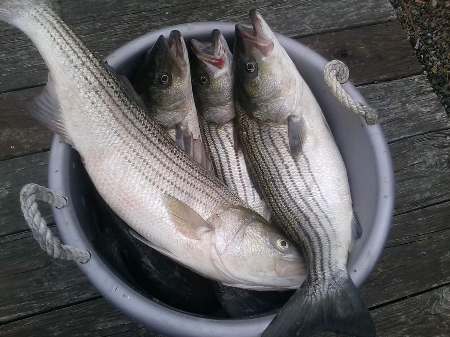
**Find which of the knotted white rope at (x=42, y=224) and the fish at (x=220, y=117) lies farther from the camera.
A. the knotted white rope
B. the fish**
B. the fish

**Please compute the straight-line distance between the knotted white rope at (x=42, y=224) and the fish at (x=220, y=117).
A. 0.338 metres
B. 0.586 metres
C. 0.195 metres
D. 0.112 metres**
A. 0.338 metres

